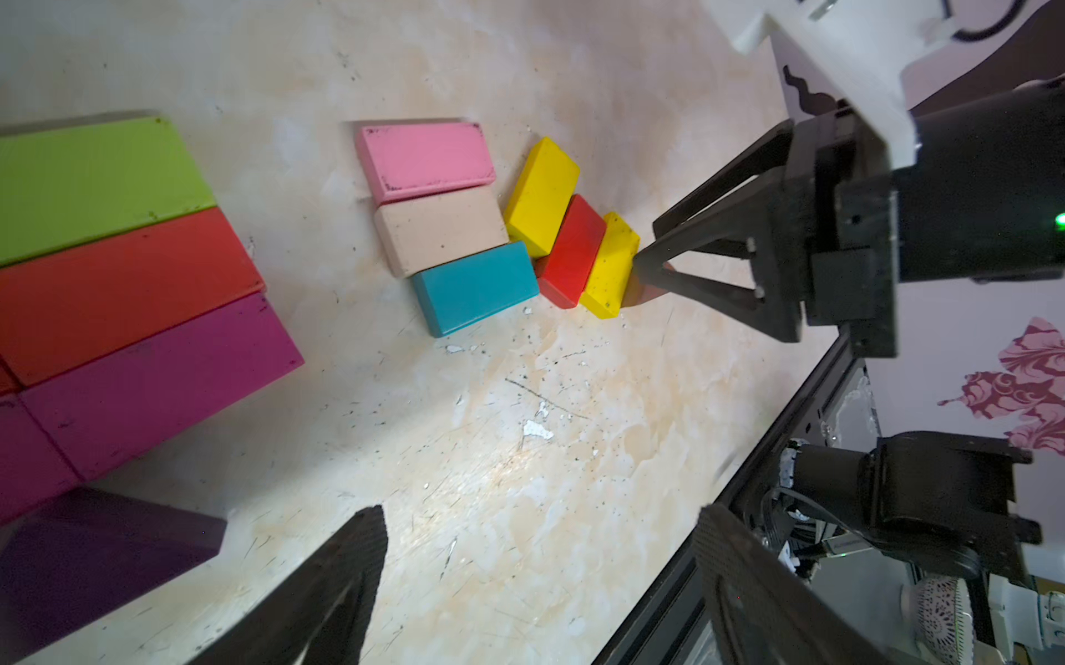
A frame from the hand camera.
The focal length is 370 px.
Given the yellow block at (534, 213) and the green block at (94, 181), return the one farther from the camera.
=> The yellow block.
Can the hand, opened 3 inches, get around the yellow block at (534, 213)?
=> Yes.
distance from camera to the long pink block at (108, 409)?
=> 4.2 inches.
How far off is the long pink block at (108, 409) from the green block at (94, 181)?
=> 2.5 inches.
